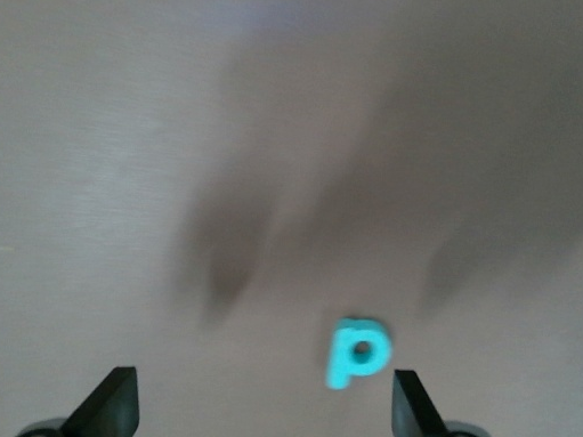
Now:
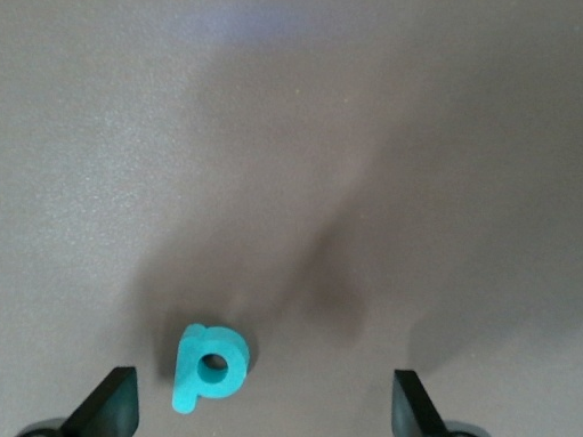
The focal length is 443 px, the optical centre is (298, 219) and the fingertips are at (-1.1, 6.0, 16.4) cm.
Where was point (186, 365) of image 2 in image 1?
[340, 351]
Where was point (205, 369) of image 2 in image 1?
[353, 353]
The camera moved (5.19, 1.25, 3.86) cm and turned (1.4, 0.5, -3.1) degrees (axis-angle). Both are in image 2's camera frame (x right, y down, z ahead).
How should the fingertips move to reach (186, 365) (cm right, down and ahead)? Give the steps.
Match in image 1: (340, 351)
Lens distortion: small
With the camera's turn undone = (340, 351) rotated by (-1.4, -0.5, 3.1) degrees = (329, 365)
Shift in x = 329 − 186 = 143 px
Pixels from centre = 329 − 298 = 31 px
Depth = (focal length × move right − pixels from centre × move ahead) ÷ shift = (443 × 5.19 − 31 × 3.86) ÷ 143 = (2299.17 − 119.66) ÷ 143 = 2179.51 ÷ 143 = 15.2 cm
Right of the camera = (x − centre x) × depth ÷ focal length = (186 − 298) × 15.2 ÷ 443 = -3.8 cm
Down from the camera = (y − centre y) × depth ÷ focal length = (365 − 219) × 15.2 ÷ 443 = 5.0 cm
From the fingertips = (right, down, depth) − fingertips = (-3.8, 5.0, 15.2) − (-1.1, 6.0, 16.4) = (-2.7, -1.0, -1.2) cm
Would closing now pinch that exact spot? maybe
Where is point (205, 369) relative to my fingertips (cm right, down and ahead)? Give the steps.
Match in image 1: (353, 353)
Lens distortion: small
With the camera's turn undone = (353, 353) rotated by (-1.4, -0.5, 3.1) degrees = (342, 367)
Shift in x = 342 − 205 = 137 px
Pixels from centre = 342 − 298 = 44 px
Depth = (focal length × move right − pixels from centre × move ahead) ÷ shift = (443 × 5.19 − 44 × 3.86) ÷ 137 = (2299.17 − 169.84) ÷ 137 = 2129.33 ÷ 137 = 15.5 cm
Right of the camera = (x − centre x) × depth ÷ focal length = (205 − 298) × 15.5 ÷ 443 = -3.3 cm
Down from the camera = (y − centre y) × depth ÷ focal length = (369 − 219) × 15.5 ÷ 443 = 5.2 cm
From the fingertips = (right, down, depth) − fingertips = (-3.3, 5.2, 15.5) − (-1.1, 6.0, 16.4) = (-2.2, -0.8, -0.9) cm
Would closing now pinch that exact spot? maybe
